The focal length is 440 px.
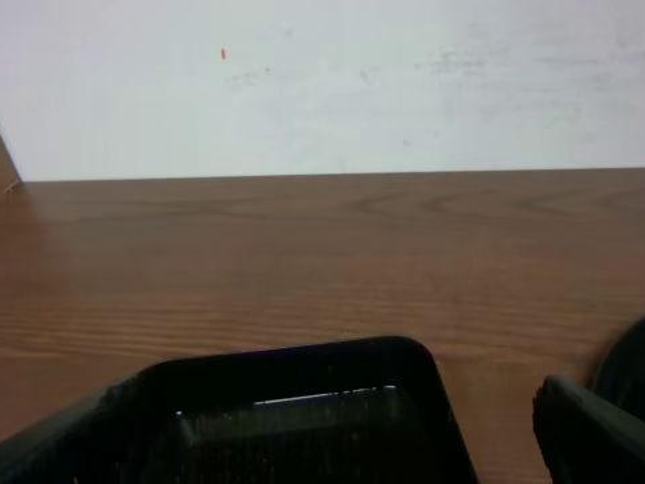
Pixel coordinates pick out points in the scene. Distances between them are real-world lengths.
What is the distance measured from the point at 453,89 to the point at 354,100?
128 millimetres

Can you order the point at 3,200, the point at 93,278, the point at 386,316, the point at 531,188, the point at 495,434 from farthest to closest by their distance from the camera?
1. the point at 3,200
2. the point at 531,188
3. the point at 93,278
4. the point at 386,316
5. the point at 495,434

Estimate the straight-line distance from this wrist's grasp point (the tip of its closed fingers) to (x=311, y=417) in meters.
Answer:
0.204

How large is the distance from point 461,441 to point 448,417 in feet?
0.054

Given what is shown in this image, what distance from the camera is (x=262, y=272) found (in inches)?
17.06

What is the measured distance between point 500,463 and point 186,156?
0.555 m

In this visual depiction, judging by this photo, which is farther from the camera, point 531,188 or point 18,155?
point 18,155

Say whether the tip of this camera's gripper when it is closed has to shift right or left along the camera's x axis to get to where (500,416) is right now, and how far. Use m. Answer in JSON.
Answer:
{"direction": "right", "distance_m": 0.111}

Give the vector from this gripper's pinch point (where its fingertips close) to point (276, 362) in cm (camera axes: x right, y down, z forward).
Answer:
(-3.3, 4.4, 19.0)

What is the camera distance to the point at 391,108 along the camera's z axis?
0.572m

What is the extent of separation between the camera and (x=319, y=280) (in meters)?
0.415

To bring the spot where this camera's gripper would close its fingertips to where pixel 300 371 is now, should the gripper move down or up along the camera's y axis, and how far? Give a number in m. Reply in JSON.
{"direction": "down", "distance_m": 0.052}

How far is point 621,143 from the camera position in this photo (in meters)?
0.561

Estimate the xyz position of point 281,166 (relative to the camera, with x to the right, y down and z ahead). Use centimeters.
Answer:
(-5.8, -10.9, 63.1)

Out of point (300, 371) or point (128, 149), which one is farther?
point (128, 149)

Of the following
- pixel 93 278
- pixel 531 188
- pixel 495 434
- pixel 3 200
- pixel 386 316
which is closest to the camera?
pixel 495 434

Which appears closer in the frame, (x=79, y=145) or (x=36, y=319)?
(x=36, y=319)

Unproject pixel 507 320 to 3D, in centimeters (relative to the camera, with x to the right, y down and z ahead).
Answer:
(15.0, 6.4, 34.7)

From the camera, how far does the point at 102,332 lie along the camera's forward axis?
1.235 feet

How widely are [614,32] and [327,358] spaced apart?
1.694ft

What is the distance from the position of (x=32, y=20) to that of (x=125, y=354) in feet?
1.562

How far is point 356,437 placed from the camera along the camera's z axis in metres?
0.267

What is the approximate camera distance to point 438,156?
0.598 metres

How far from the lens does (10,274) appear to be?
467mm

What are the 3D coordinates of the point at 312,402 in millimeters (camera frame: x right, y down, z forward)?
(-6, 108, 292)

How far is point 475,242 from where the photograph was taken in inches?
17.63

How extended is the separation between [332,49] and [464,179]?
0.785 ft
